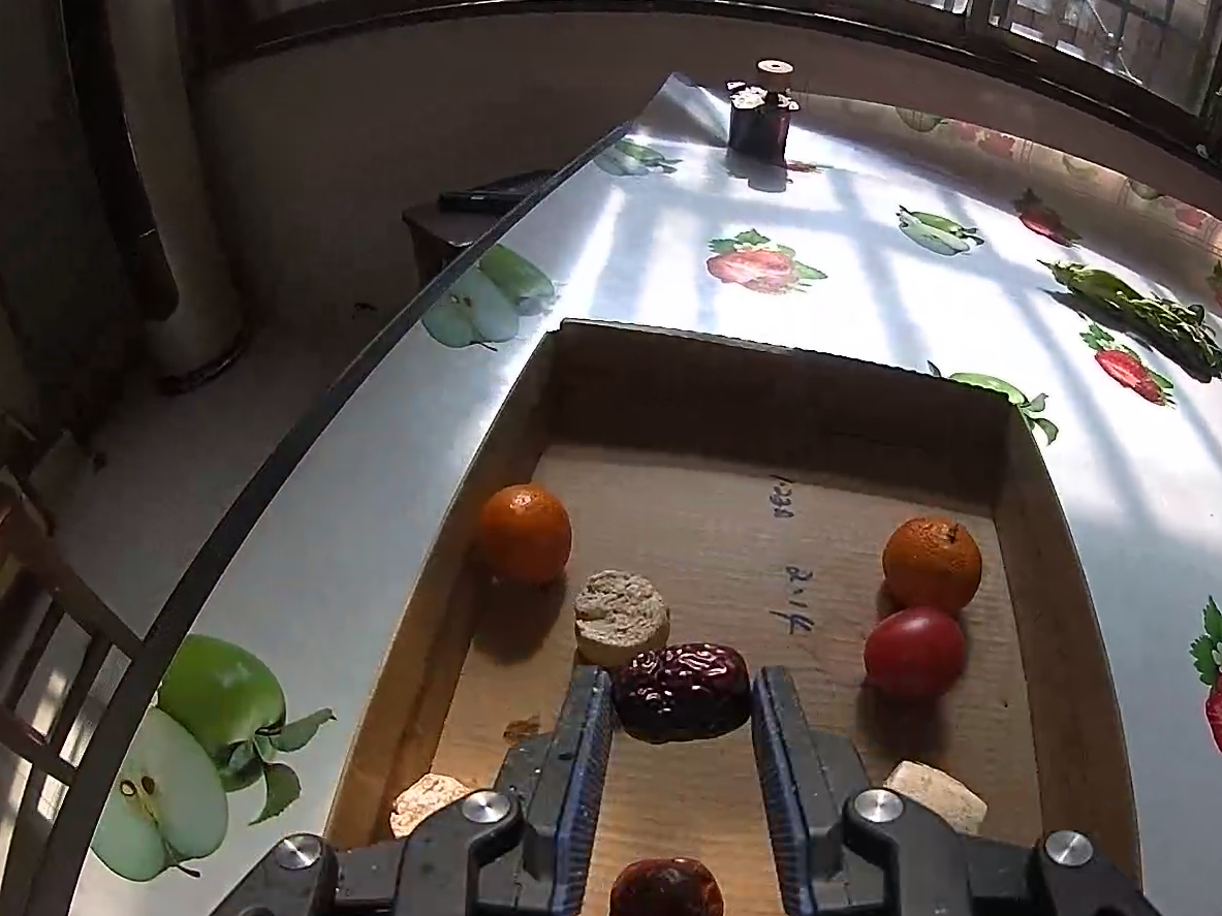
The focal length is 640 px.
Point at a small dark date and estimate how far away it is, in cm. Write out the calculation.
Pixel: (687, 691)
Endpoints: (676, 645), (687, 740)
Size in pixels = sqrt((687 - 676)^2 + (740 - 645)^2) = 96 px
Physical size ≈ 1.8 cm
Distance from the camera = focal length * physical size / size in pixels = 640 * 1.8 / 96 = 12.0 cm
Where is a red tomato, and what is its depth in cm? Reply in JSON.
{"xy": [917, 650], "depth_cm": 17.4}
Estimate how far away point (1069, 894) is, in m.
0.052
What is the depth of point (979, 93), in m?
0.913
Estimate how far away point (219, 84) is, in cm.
102.8
